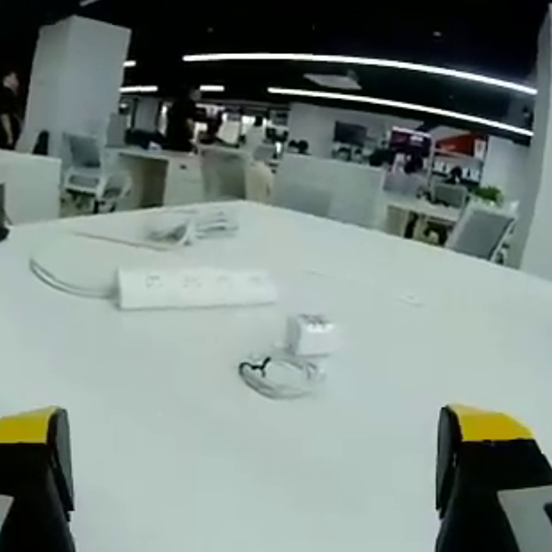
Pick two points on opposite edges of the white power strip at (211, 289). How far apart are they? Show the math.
True size ≈ 20.3 cm
Edges: (118, 289), (276, 289)
Apparent size = 276 - 118 = 158 px
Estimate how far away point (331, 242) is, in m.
0.912
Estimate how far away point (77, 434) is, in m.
0.222
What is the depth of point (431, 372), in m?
0.369
